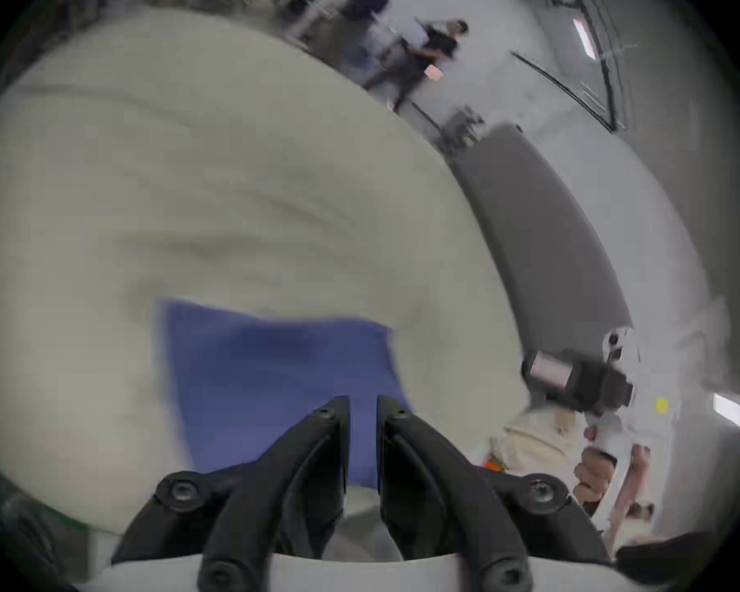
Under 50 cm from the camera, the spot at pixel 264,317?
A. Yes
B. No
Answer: A
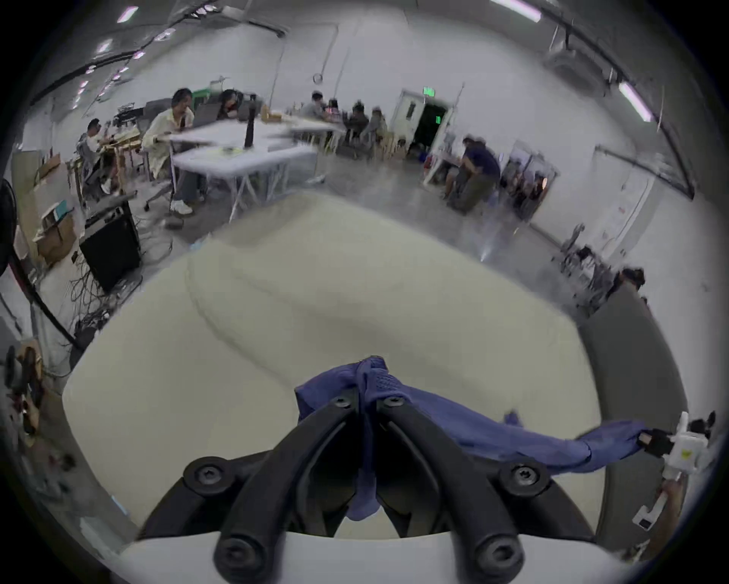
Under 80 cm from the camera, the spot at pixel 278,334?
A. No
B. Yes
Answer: B
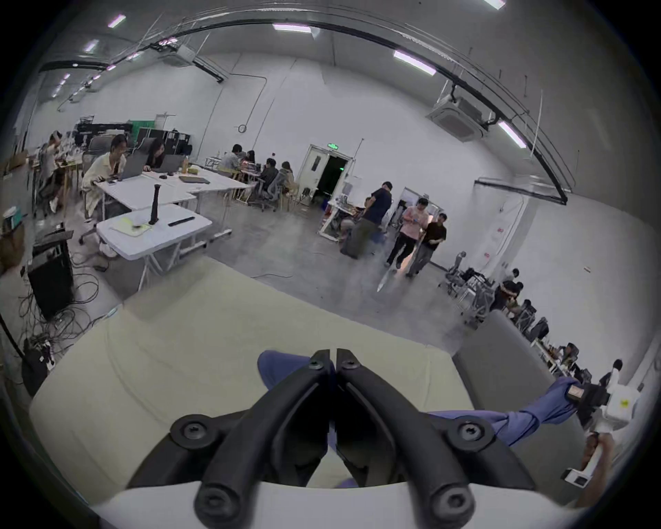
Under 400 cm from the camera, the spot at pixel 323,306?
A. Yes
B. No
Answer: A
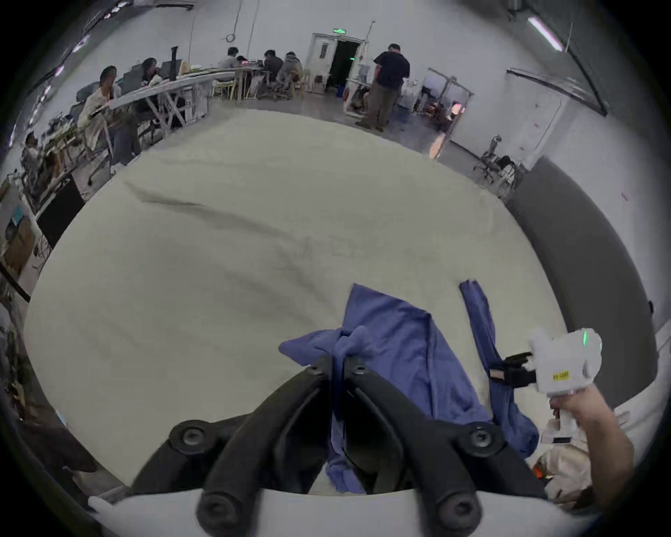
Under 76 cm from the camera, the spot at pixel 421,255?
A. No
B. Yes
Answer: B
